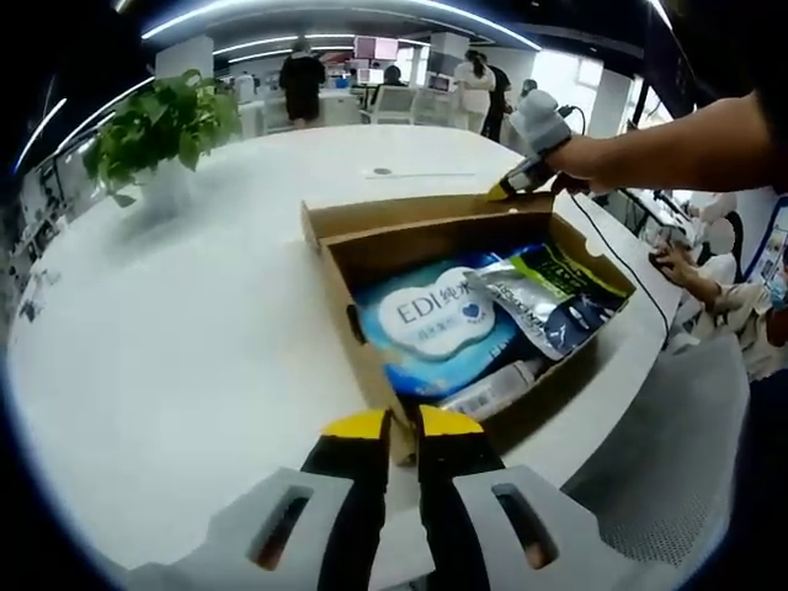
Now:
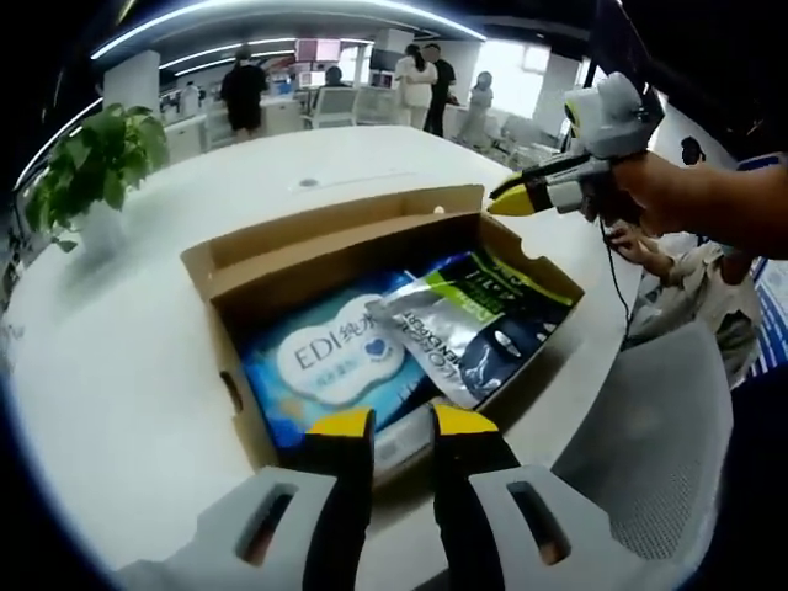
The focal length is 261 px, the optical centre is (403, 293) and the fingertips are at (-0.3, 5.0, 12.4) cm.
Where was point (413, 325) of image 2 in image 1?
[504, 294]
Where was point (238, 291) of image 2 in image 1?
[352, 246]
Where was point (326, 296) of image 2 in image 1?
[426, 264]
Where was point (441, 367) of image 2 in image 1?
[530, 328]
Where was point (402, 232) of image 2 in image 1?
[488, 218]
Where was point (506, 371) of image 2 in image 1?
[579, 338]
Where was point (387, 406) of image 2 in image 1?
[478, 362]
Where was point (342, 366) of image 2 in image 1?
[442, 323]
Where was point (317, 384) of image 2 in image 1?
[418, 337]
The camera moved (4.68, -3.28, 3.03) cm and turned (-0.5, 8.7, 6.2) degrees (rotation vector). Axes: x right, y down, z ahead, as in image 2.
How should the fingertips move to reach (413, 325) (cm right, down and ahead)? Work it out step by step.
In image 1: (504, 294)
Lens distortion: too large to triangulate
Estimated depth ≈ 19.4 cm
Right of the camera = (x − centre x) × depth / focal length = (413 − 403) × 19.4 / 261 = 0.7 cm
Down from the camera = (y − centre y) × depth / focal length = (325 − 293) × 19.4 / 261 = 2.4 cm
Offset = (right, down, depth) − fingertips = (0.7, 2.4, 19.4) − (-0.3, 5.0, 12.4) = (1.0, -2.6, 7.0) cm
Would closing now pinch that exact spot? no
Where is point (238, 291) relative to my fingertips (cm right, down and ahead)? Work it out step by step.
In image 1: (352, 246)
Lens distortion: too large to triangulate
Estimated depth ≈ 16.0 cm
Right of the camera ≈ -11.9 cm
Down from the camera ≈ -0.2 cm
Offset = (right, down, depth) − fingertips = (-11.9, -0.2, 16.0) − (-0.3, 5.0, 12.4) = (-11.6, -5.2, 3.6) cm
Would closing now pinch that exact spot? no
